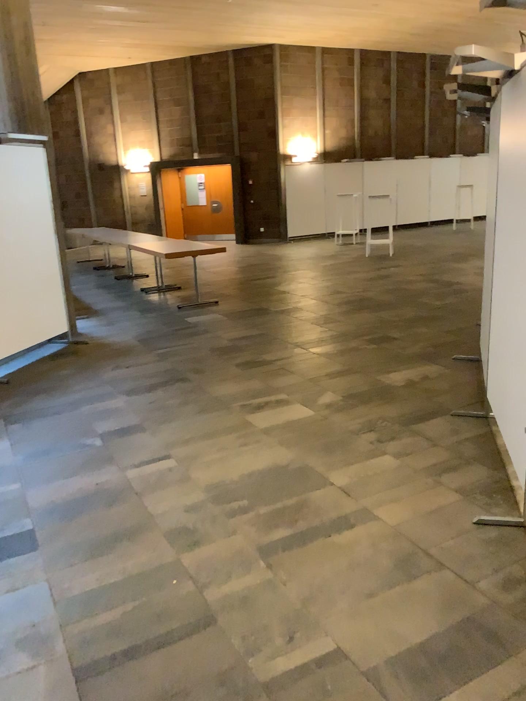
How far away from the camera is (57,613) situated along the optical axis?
2.15 metres

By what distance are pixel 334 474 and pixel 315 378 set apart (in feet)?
5.05

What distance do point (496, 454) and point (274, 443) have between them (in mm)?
1241

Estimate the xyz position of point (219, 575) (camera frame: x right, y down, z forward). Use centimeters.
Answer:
(-17, 93, 233)

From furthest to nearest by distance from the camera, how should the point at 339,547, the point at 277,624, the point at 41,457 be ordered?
the point at 41,457, the point at 339,547, the point at 277,624

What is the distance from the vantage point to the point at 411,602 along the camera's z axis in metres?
2.12

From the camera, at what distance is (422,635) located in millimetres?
1973

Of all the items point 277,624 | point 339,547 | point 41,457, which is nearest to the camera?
point 277,624

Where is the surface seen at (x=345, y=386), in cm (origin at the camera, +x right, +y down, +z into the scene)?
(62, 32, 434)

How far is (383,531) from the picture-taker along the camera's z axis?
255cm

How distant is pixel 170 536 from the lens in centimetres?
260

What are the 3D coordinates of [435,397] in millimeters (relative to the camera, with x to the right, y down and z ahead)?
(1197, 374, 4008)

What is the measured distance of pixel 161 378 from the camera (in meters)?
4.75

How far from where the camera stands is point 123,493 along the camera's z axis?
2998 mm

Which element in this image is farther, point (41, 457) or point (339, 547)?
point (41, 457)

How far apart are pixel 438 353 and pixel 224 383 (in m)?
1.82

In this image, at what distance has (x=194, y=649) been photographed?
196cm

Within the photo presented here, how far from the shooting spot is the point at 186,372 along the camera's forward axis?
485cm

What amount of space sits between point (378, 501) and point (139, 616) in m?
1.23

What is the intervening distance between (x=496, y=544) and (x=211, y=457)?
158 cm

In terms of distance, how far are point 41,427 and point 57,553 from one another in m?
1.52

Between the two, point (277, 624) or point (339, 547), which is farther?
point (339, 547)
